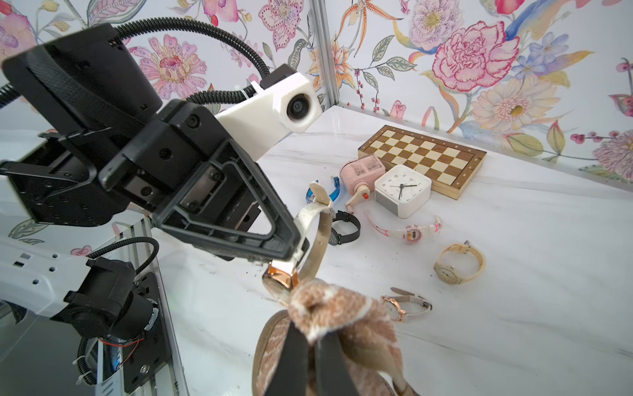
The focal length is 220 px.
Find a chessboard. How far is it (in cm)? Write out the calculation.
Position in the image: (449, 162)
Edges: (373, 135), (473, 176)
Span in the image = √((473 − 373)² + (176 − 135)²) = 108 px
Real span ≈ 24.3 cm
Distance = focal length × real span ÷ span in the image = 220 × 24.3 ÷ 108 = 49.5 cm
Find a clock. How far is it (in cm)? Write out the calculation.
Position in the image: (403, 187)
Edges: (388, 209), (415, 171)
Span in the image = √((415 − 388)² + (209 − 171)²) = 47 px
Real span ≈ 9.7 cm
Distance = focal length × real span ÷ span in the image = 220 × 9.7 ÷ 47 = 45.4 cm
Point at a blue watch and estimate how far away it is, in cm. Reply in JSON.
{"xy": [337, 183], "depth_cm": 52.6}
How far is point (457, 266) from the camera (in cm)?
35.0
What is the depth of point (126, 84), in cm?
13.0
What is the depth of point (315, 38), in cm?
75.9
